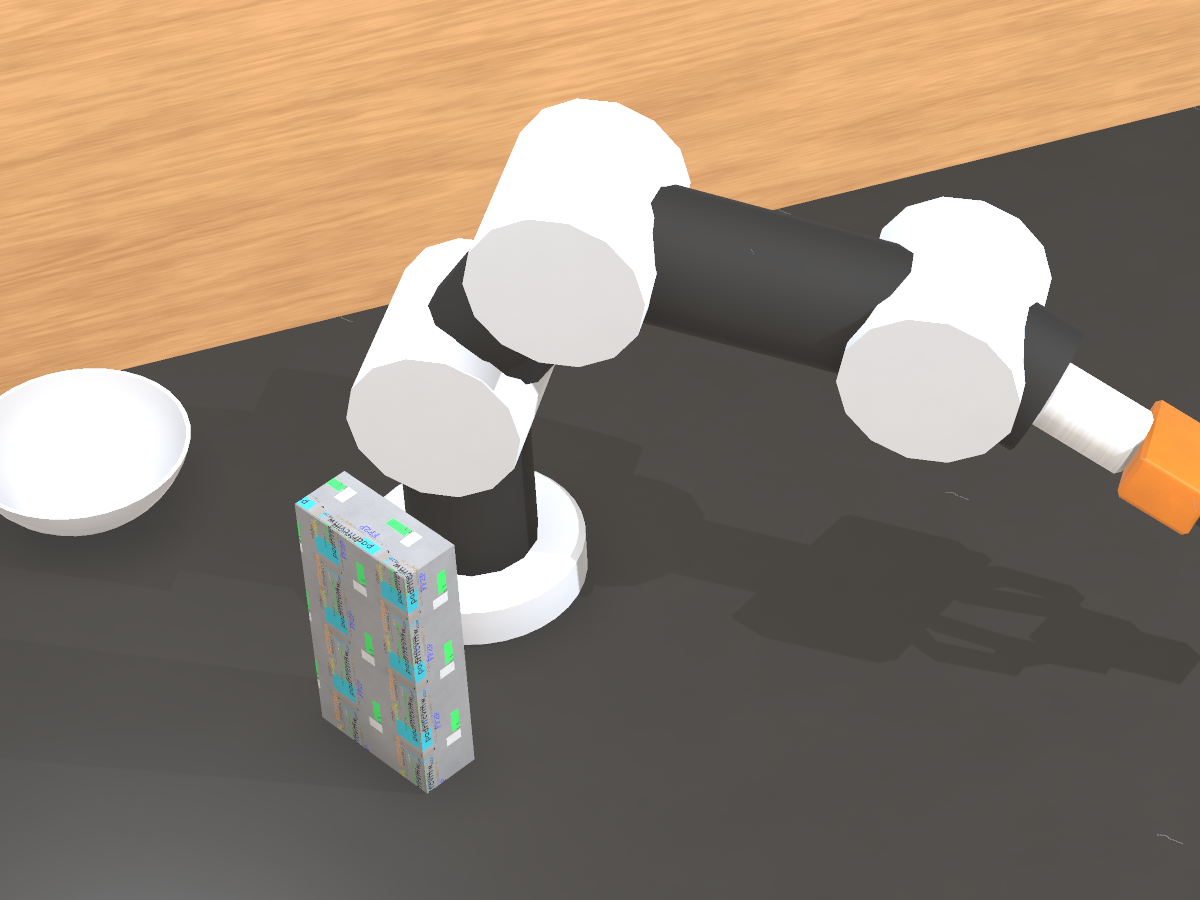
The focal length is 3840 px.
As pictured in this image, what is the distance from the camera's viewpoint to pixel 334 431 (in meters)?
2.551

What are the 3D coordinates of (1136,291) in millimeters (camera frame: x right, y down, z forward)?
(366, -108, 2623)

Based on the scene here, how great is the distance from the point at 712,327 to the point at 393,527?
218 millimetres

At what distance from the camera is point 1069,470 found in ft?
8.168

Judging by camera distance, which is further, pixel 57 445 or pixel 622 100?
pixel 622 100

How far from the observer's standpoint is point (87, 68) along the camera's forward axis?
101.64 inches

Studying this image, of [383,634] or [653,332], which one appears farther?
[653,332]

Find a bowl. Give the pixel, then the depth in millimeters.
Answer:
[88,450], 2539 millimeters

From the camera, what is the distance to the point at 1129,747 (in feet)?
7.552

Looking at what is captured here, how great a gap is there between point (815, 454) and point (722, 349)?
0.124 m

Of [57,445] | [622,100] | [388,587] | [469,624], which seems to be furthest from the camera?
[622,100]

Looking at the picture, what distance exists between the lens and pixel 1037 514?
246.0 centimetres

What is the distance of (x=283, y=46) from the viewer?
8.604 feet

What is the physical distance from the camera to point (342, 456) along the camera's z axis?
2531mm

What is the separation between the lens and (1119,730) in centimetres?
231.3

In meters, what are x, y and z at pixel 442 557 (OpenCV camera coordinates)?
(-0.090, 0.061, 2.198)

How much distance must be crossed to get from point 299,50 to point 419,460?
17.19 inches

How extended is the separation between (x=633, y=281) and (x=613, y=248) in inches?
0.95
